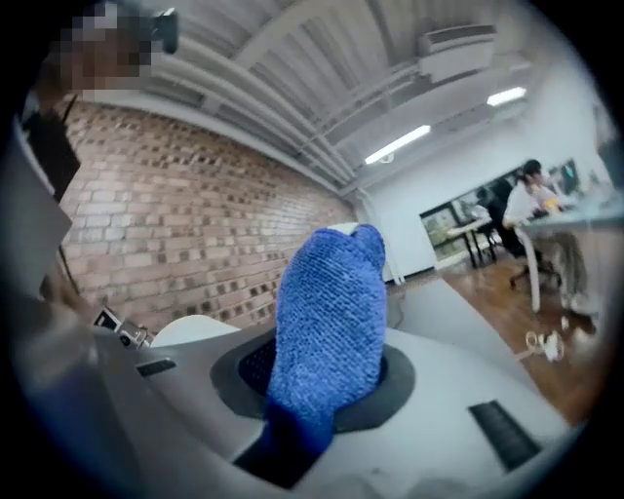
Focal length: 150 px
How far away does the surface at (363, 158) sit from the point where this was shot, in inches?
115.7 in.

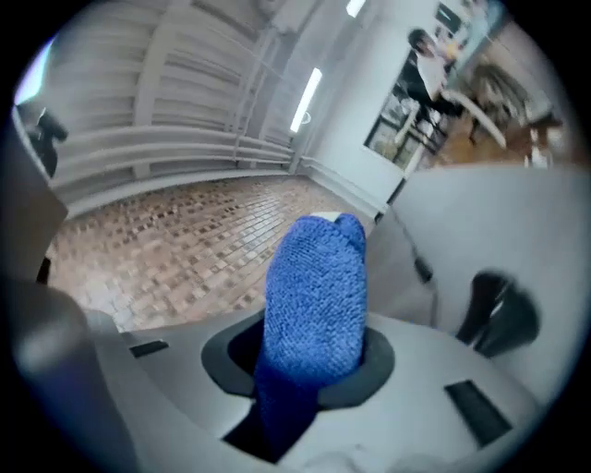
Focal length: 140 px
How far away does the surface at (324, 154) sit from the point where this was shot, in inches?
130.1 in.

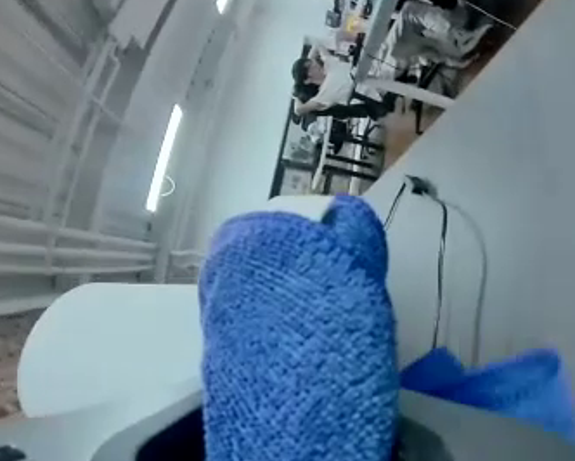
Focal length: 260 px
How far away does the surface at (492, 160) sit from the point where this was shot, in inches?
9.6 in.

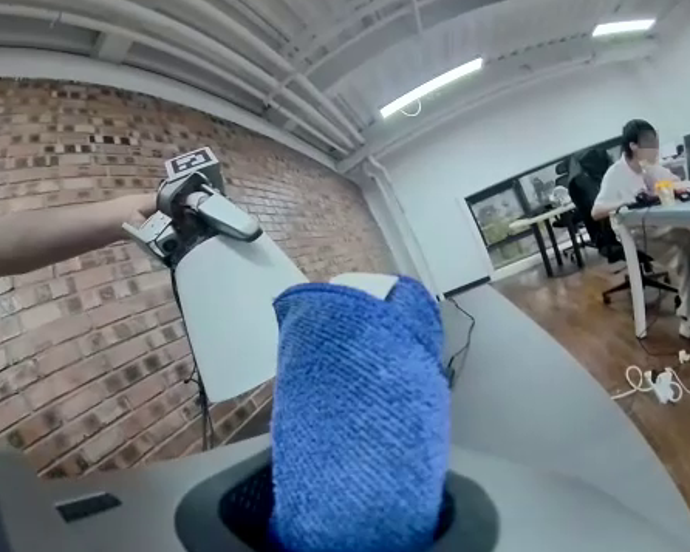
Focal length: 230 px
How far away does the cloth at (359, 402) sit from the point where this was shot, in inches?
2.2 in.

